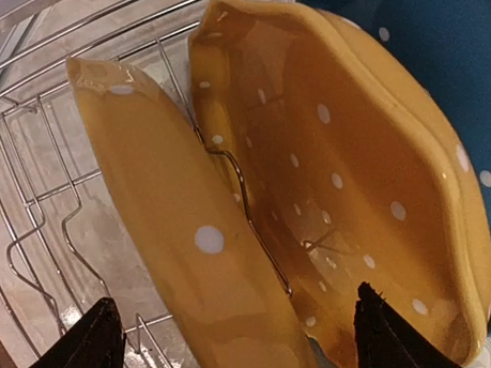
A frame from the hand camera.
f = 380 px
Measured along the approach axis, the fingertips are short of the blue plate near 468,74 by 5.2 centimeters.
To bring the tool in line with the blue plate near 468,74, nudge it right.
